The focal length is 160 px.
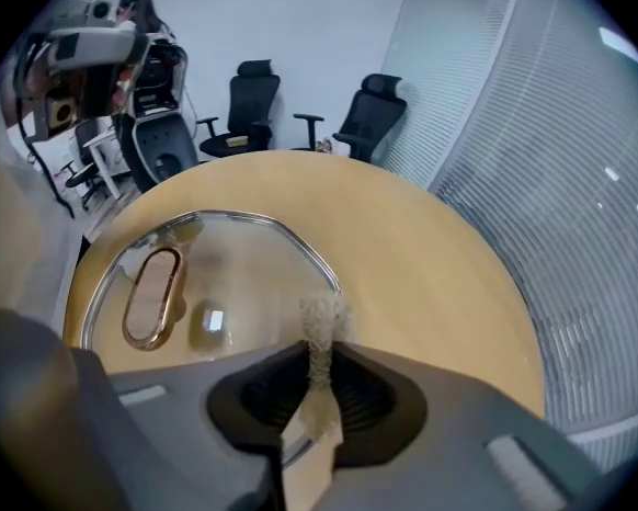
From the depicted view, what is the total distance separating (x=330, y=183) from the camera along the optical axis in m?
0.353

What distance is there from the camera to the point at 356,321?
175 mm

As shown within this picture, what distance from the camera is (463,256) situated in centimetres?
31.0

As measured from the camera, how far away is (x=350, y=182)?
0.379m

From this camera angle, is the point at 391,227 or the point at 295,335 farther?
the point at 391,227

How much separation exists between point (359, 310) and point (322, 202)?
206 millimetres

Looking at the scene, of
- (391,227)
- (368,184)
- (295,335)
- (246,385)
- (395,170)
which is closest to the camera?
(246,385)

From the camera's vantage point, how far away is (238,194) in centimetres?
27.1

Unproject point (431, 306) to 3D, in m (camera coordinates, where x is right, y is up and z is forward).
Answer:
(0.164, -0.074, 0.208)

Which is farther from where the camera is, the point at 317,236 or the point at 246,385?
the point at 317,236

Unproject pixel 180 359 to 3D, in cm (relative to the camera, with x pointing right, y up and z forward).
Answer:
(-13.1, -9.6, 11.3)

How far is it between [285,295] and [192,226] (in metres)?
0.173

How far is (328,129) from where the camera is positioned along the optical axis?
4.929 feet

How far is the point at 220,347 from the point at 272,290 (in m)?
0.078

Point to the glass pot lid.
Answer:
(245, 271)

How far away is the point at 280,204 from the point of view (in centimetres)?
27.4

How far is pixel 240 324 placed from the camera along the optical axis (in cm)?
14.8

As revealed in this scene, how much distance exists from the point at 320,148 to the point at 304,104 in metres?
0.655
